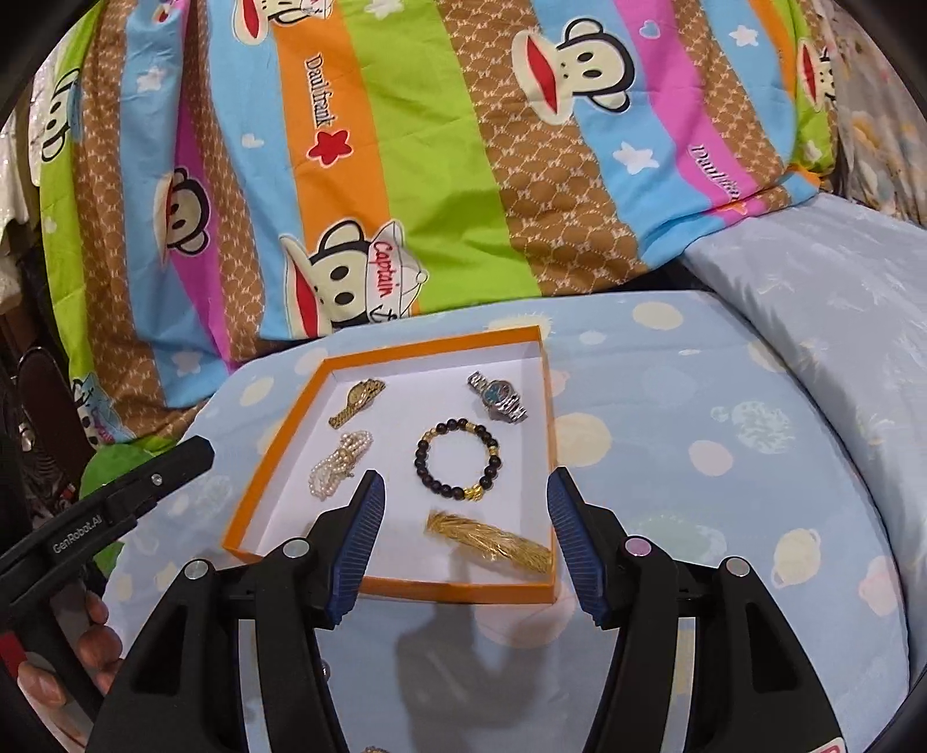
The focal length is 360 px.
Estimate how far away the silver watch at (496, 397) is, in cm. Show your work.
True span ≈ 2.4 cm
Endpoints: (485, 407), (512, 385)
Apparent span = sqrt((512 - 485)^2 + (407 - 385)^2) = 35 px
Distance from the camera = focal length * true span / apparent span = 360 * 2.4 / 35 = 24.7 cm
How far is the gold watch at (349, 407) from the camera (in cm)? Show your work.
True span ≈ 5.9 cm
Endpoints: (331, 426), (378, 379)
Apparent span = sqrt((378 - 331)^2 + (426 - 379)^2) = 66 px
Distance from the camera = focal length * true span / apparent span = 360 * 5.9 / 66 = 32.2 cm
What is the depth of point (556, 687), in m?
0.118
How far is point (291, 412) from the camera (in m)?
0.281
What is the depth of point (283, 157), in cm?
40.6
